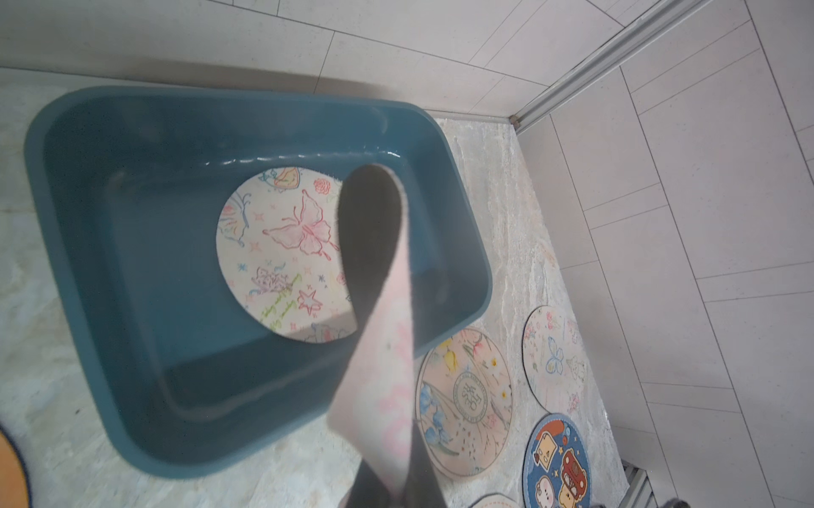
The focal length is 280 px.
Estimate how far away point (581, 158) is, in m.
0.544
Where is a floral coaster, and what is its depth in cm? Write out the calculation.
Pixel: (275, 238)
Endpoints: (273, 169), (291, 338)
Span in the image = sqrt((291 - 273)^2 + (338 - 169)^2) = 170 px
Real span: about 15.5 cm
Distance = focal length * real span / span in the image = 280 * 15.5 / 170 = 25.5 cm
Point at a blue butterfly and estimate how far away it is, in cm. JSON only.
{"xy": [555, 362], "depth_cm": 48.8}
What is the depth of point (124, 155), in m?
0.228
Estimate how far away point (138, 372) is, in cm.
20.7
